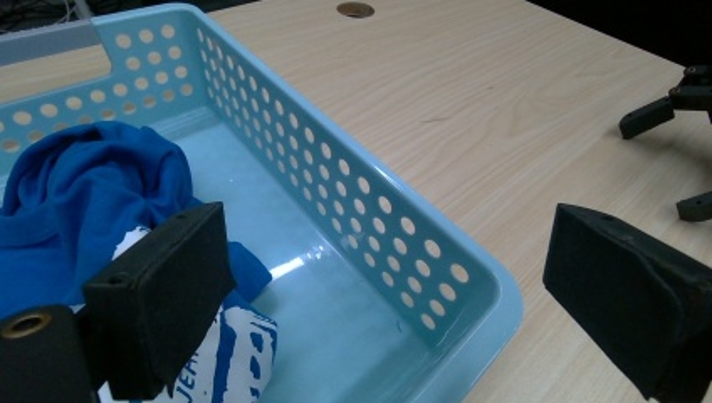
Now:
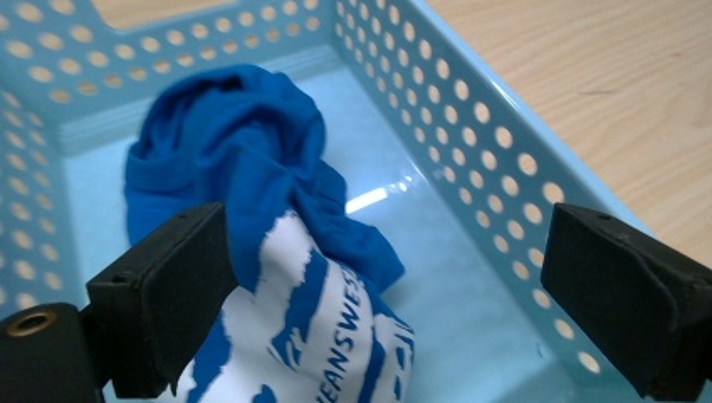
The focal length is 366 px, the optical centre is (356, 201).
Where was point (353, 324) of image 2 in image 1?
hidden
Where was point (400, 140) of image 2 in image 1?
[271, 175]
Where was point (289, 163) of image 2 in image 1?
[151, 196]
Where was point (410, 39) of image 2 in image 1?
[255, 89]
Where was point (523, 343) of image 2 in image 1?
[384, 322]
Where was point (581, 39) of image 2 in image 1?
[420, 82]
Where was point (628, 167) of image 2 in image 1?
[462, 172]
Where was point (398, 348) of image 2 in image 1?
[254, 333]
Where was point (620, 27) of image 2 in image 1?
[449, 72]
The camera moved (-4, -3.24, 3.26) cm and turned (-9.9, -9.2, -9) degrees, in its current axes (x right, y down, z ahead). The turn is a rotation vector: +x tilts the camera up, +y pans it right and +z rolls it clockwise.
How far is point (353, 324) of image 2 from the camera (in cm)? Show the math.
Same point in image 1: hidden, so can't triangulate
Depth ≈ 12.5 cm
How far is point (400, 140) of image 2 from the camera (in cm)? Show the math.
Same point in image 1: (271, 175)
Lens distortion: small
Corrected for the turn = (271, 175) rotated by (9.9, 9.2, 9) degrees = (340, 103)
Disparity in x = 340 − 400 = -60 px
Pixels from centre = 340 − 356 = -16 px
Depth = (focal length × move right − pixels from centre × move ahead) ÷ disparity = (366 × (-4) − (-16) × 3.26) ÷ (-60) = (-1464 − (-52.16)) ÷ (-60) = -1411.84 ÷ (-60) = 23.5 cm
